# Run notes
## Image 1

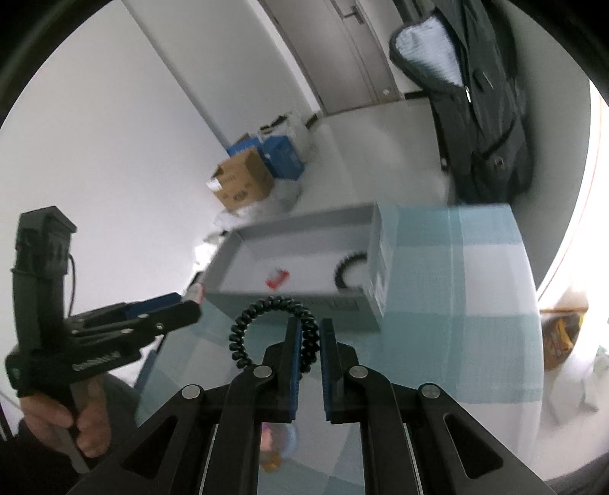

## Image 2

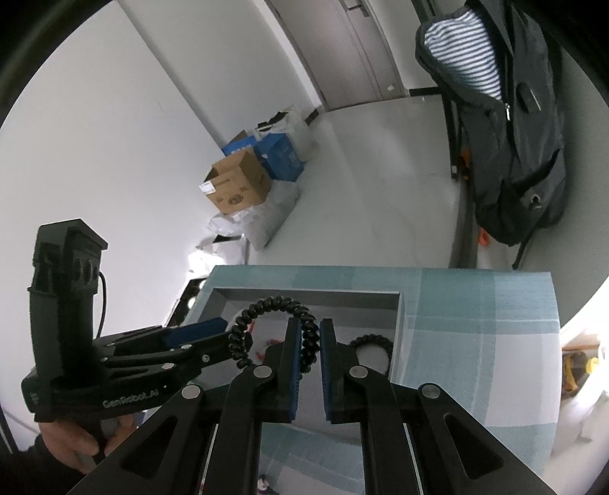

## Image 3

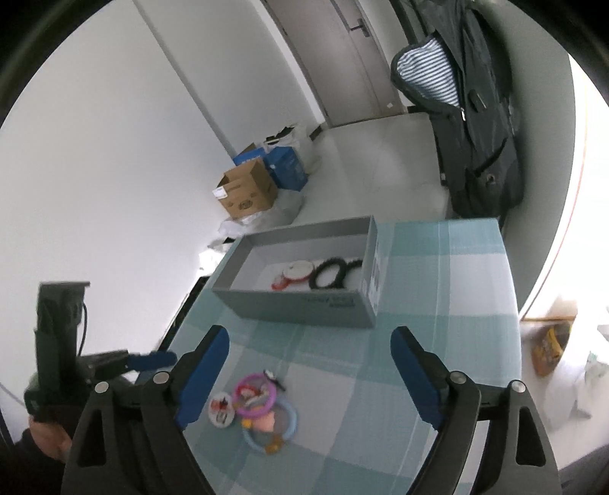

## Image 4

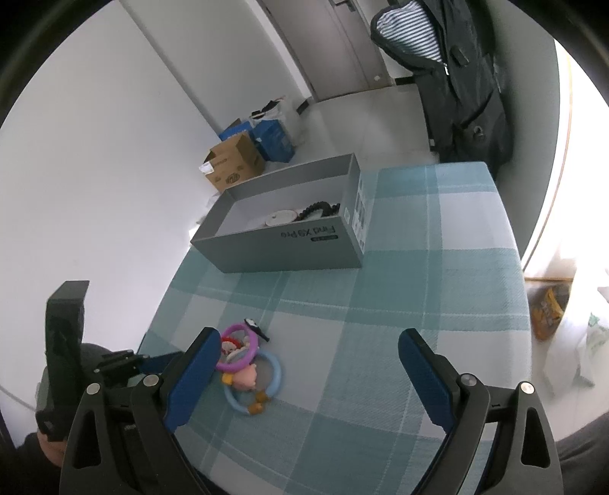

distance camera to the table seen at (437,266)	6.7 inches
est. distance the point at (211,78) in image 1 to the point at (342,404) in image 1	66.0 inches
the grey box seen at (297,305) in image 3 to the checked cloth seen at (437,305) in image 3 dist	5.4 inches
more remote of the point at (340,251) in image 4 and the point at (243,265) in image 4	The point at (243,265) in image 4
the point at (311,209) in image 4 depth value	10.7 inches
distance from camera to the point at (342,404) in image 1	2.4 inches
